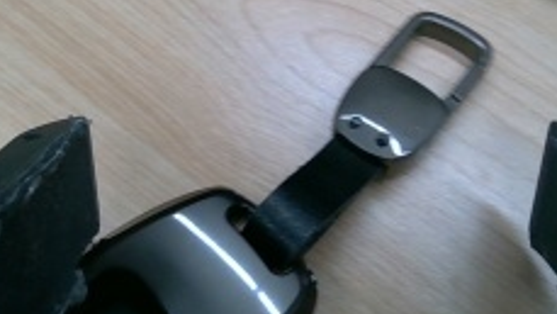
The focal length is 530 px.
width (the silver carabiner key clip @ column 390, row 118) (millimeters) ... 21
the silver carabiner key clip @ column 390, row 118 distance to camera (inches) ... 4.4
